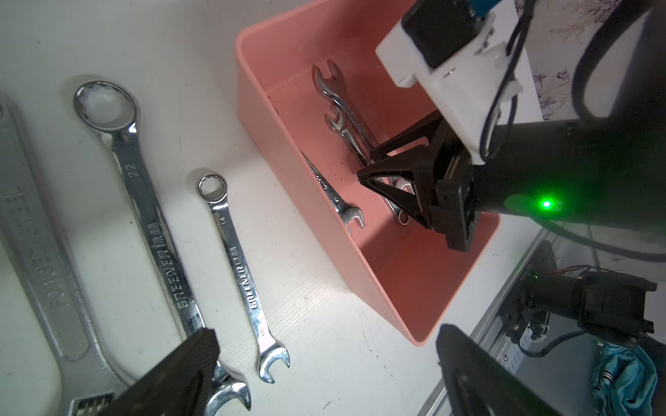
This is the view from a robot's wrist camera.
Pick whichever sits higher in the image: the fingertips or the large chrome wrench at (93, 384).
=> The fingertips
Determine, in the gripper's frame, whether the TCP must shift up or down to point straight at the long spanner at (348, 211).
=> Down
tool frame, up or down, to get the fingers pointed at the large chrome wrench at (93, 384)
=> Down
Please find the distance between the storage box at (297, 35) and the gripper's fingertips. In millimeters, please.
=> 178 millimeters
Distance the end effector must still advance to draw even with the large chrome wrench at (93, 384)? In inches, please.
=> 0.8 inches
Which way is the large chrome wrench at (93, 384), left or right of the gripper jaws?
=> Left
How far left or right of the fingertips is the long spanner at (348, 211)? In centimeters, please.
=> 1.9 centimeters to the right
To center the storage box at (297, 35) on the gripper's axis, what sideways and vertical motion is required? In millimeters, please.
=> 23 millimeters to the left, then 114 millimeters up
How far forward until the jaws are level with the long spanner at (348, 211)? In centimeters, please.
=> 15.0 centimeters
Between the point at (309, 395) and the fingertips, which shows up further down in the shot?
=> The point at (309, 395)
